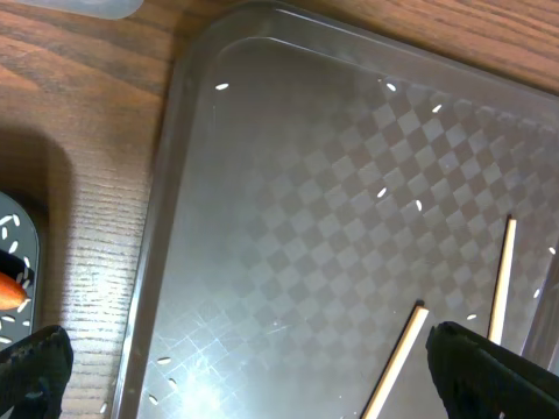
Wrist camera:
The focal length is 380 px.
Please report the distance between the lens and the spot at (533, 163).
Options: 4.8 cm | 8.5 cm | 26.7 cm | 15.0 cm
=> 26.7 cm
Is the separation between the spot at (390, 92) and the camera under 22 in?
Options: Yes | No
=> Yes
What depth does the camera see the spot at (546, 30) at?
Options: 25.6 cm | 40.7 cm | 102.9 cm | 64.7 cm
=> 25.6 cm
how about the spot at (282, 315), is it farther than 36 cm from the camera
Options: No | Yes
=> No
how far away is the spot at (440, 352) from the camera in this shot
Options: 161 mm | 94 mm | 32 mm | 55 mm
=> 94 mm
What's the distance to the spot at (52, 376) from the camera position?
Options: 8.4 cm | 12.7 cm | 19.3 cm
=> 8.4 cm
